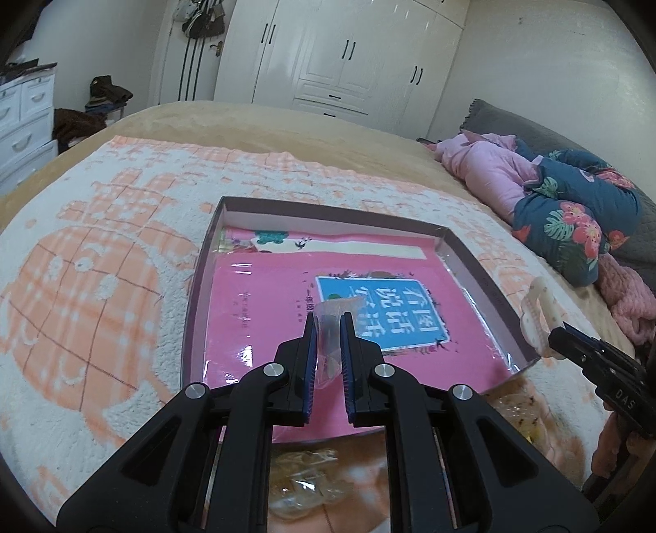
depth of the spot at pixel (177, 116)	701 millimeters.
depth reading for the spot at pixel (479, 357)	208 millimeters.
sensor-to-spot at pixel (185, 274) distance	195 millimeters.
